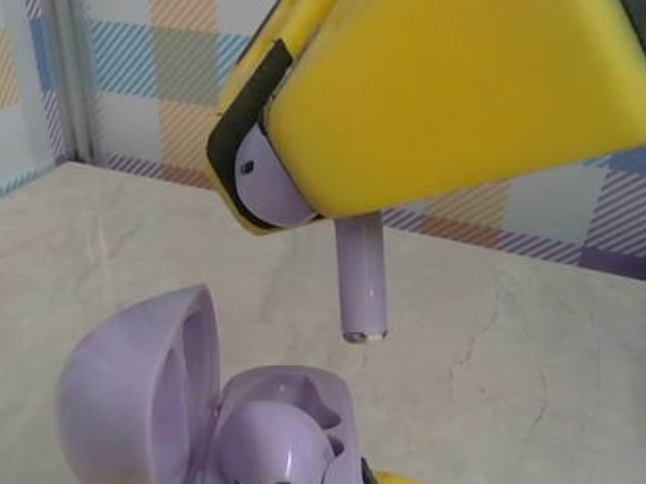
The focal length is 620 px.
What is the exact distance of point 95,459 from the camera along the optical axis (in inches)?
2.44

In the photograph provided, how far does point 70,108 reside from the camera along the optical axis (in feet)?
2.654

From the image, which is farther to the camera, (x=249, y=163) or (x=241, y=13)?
(x=241, y=13)

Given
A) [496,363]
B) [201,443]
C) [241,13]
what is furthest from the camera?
[241,13]

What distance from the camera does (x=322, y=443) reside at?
0.073 meters

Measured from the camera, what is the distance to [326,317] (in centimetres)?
52.6

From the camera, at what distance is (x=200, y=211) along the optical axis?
0.685 metres

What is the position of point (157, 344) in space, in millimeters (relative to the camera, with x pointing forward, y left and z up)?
(69, 19, -12)

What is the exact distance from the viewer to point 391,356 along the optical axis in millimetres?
486

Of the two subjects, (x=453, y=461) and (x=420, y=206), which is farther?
(x=420, y=206)

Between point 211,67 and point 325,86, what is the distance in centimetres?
72.1

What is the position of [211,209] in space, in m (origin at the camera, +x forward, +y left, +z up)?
(0.690, 0.125, 0.036)

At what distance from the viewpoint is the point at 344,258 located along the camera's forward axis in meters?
0.082

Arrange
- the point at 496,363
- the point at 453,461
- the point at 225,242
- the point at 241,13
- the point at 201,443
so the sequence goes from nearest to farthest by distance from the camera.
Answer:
the point at 201,443, the point at 453,461, the point at 496,363, the point at 225,242, the point at 241,13

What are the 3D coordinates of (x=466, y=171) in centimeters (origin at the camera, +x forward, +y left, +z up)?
(7.0, -1.6, 0.8)

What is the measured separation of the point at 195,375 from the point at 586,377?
45.9 centimetres

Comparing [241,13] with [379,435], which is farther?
[241,13]

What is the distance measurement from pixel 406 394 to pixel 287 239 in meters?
0.243

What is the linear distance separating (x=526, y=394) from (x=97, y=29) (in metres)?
0.658

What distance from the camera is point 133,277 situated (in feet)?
1.835

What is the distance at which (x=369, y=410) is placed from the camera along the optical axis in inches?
17.01

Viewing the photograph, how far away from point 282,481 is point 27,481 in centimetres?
36.1

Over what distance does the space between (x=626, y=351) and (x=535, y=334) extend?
70mm
